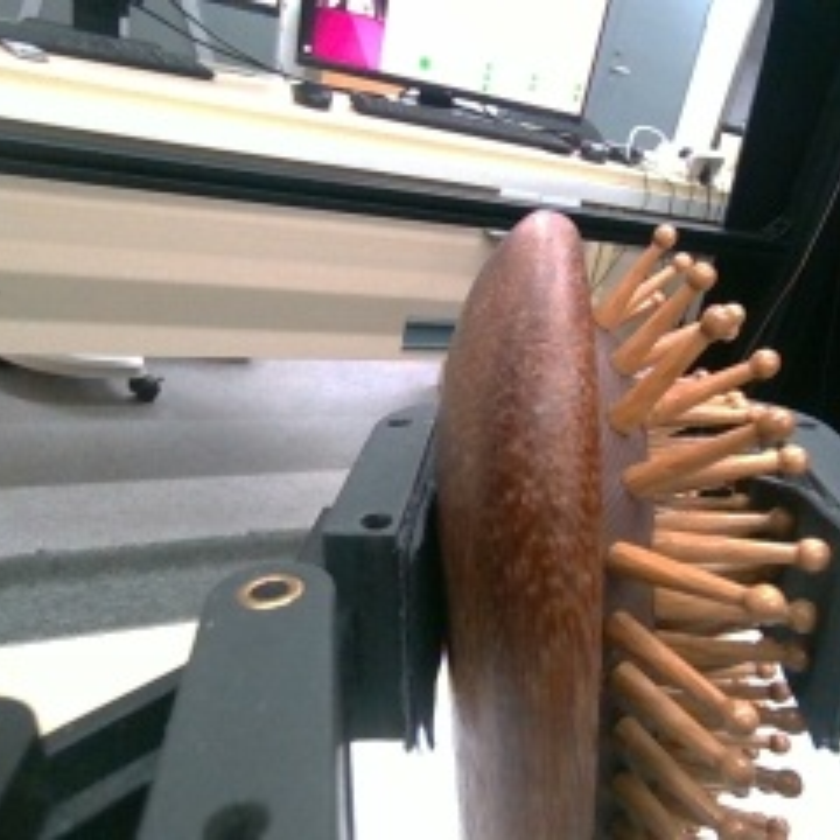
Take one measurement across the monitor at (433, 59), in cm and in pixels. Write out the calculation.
True size ≈ 60.6 cm
Edge pixels: (299, 59), (593, 59)
Size in pixels = 593 − 299 = 294 px
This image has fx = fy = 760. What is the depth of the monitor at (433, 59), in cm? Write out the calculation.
Distance from the camera = focal length × true size / size in pixels = 760 × 60.6 / 294 = 156.7 cm
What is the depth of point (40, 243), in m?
1.107
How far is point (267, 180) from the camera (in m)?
0.895
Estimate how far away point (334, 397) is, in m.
1.948
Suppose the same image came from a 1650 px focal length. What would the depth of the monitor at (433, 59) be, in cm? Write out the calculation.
Distance from the camera = focal length × true size / size in pixels = 1650 × 60.6 / 294 = 340.1 cm
